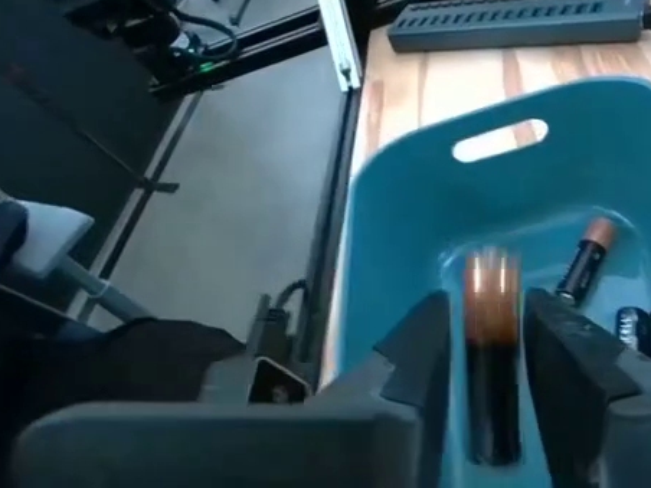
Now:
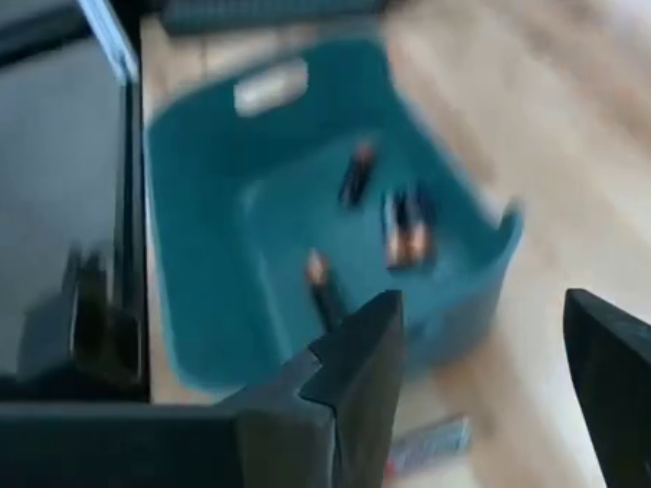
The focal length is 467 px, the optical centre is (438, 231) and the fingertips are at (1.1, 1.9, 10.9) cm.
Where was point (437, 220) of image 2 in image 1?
out of view
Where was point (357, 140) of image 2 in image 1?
[597, 215]
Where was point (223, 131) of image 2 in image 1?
[435, 181]
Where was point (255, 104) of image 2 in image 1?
[477, 150]
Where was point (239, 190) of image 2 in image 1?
[442, 247]
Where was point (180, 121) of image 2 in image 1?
[389, 166]
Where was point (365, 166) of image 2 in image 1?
[596, 256]
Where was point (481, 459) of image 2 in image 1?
out of view
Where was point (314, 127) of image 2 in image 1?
[543, 185]
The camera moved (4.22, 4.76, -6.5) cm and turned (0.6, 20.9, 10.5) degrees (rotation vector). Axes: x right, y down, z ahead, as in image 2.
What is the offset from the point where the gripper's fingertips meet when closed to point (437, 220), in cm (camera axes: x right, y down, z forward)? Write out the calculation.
Same point in image 1: out of view, so can't triangulate
Depth ≈ 28.3 cm
Right of the camera = (x - centre x) * depth / focal length = (437 - 438) * 28.3 / 467 = -0.1 cm
Down from the camera = (y - centre y) * depth / focal length = (220 - 231) * 28.3 / 467 = -0.7 cm
From the fingertips = (right, down, depth) - fingertips = (-0.1, -0.7, 28.3) - (1.1, 1.9, 10.9) = (-1.2, -2.6, 17.4) cm
Between the fingers? no
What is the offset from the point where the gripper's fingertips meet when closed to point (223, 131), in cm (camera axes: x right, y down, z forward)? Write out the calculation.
Same point in image 1: (435, 181)
Lens distortion: small
Corrected for the turn = (435, 181) rotated by (-0.6, -20.9, -10.5) degrees = (248, 200)
Shift in y = 200 - 131 = 69 px
Pixels from centre = 200 - 231 = -31 px
Depth = (focal length * move down - pixels from centre * move ahead) / shift = (467 * 4.76 - (-31) * (-6.5)) / 69 = (2222.92 - 201.5) / 69 = 2021.42 / 69 = 29.3 cm
Right of the camera = (x - centre x) * depth / focal length = (223 - 438) * 29.3 / 467 = -13.5 cm
Down from the camera = (y - centre y) * depth / focal length = (131 - 231) * 29.3 / 467 = -6.3 cm
From the fingertips = (right, down, depth) - fingertips = (-13.5, -6.3, 29.3) - (1.1, 1.9, 10.9) = (-14.6, -8.2, 18.4) cm
Between the fingers? no
